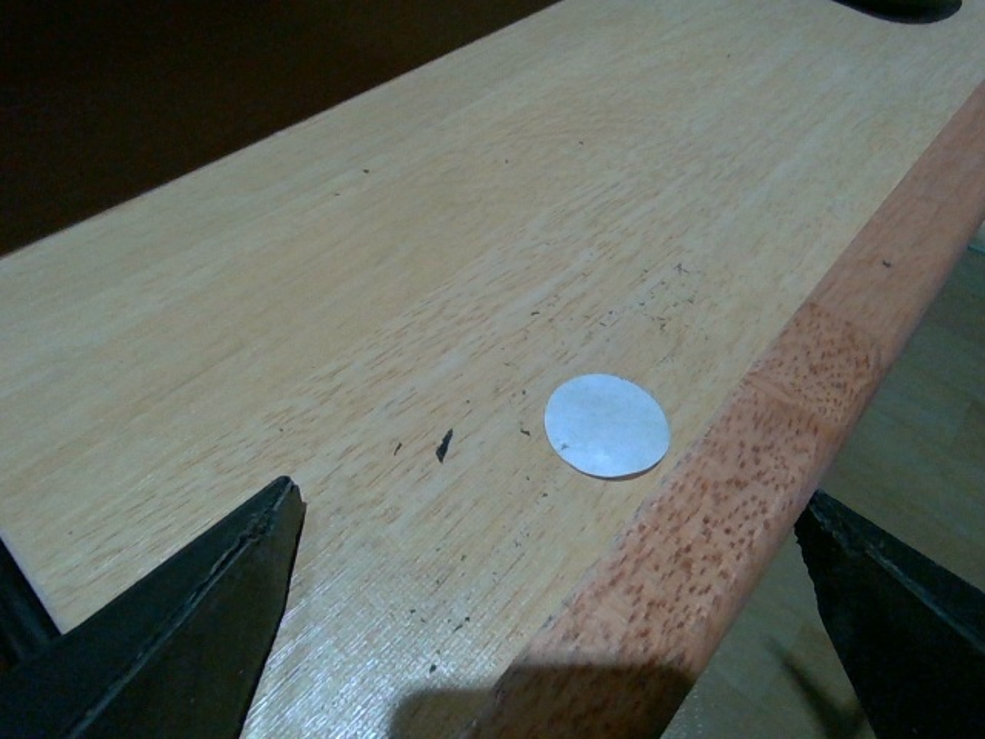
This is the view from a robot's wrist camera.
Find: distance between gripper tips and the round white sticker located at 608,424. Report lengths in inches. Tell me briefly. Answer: The separation between the fingertips and the round white sticker located at 608,424 measures 1.0 in.
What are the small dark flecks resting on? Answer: The light wood-grain surface
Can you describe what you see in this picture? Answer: A flat, round white piece lies on a light wood-grain surface with a reddish-brown wooden edge, with small dark flecks scattered about and two dark gripper fingers in the lower corners.
